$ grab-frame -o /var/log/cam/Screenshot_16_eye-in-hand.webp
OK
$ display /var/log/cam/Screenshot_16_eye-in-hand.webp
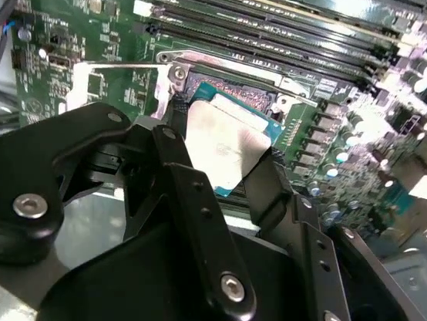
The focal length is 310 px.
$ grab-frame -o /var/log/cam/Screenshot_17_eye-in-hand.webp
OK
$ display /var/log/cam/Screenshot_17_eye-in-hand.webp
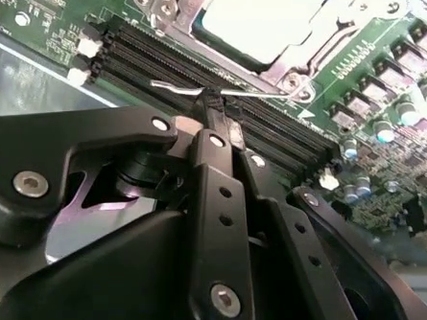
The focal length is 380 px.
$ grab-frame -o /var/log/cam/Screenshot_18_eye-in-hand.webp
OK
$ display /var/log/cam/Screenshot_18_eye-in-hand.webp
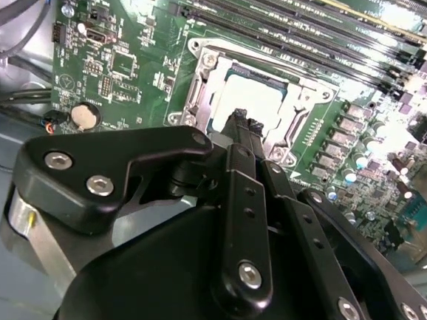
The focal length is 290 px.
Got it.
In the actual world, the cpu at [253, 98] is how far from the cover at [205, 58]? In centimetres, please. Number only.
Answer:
4.1
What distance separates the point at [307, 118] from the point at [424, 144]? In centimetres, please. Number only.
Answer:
7.9
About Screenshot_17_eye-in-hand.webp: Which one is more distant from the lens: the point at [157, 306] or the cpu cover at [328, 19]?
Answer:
cpu cover at [328, 19]
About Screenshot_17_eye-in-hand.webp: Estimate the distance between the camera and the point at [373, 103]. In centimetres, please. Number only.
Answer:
19.6
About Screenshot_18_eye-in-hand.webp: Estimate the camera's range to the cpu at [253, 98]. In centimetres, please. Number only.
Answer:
19.7
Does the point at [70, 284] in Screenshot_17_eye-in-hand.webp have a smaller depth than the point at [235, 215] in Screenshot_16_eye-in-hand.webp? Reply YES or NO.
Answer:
YES
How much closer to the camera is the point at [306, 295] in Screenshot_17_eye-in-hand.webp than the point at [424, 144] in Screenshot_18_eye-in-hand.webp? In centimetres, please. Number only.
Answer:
11.7
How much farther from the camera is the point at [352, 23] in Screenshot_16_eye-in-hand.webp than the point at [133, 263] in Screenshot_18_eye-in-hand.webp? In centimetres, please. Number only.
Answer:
11.7
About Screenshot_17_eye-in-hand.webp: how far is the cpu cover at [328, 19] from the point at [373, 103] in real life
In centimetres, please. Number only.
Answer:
5.5
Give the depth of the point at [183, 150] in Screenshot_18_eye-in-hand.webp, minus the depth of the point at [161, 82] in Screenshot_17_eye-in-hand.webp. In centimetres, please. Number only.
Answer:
-10.2
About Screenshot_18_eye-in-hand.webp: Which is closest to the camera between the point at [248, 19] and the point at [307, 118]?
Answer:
point at [248, 19]
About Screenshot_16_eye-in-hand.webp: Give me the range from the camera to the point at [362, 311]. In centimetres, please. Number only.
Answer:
9.5
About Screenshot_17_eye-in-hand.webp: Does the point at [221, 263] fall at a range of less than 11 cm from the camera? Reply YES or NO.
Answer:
YES
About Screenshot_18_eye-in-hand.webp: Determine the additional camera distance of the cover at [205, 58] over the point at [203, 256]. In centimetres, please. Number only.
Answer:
11.8
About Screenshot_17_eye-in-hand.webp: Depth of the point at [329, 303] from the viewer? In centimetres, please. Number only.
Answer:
7.5
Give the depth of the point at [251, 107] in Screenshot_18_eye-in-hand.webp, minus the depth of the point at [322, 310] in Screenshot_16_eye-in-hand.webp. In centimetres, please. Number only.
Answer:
13.0
